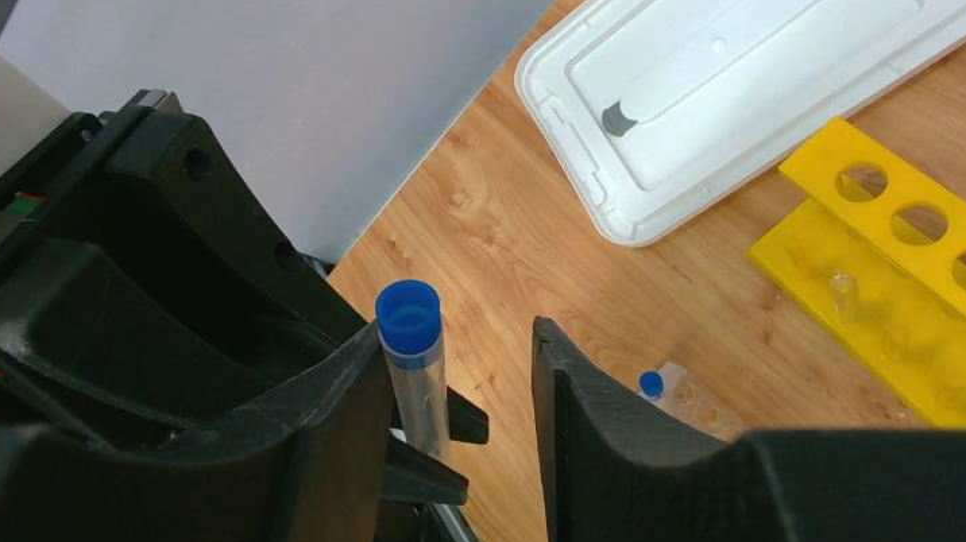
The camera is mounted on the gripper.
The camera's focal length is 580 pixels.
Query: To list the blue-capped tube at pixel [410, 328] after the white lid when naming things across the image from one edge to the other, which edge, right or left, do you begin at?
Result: Right
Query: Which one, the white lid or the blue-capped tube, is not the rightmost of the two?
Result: The blue-capped tube
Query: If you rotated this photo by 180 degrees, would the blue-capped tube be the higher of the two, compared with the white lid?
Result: Yes
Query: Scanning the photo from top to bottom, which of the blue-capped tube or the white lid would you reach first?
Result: The white lid
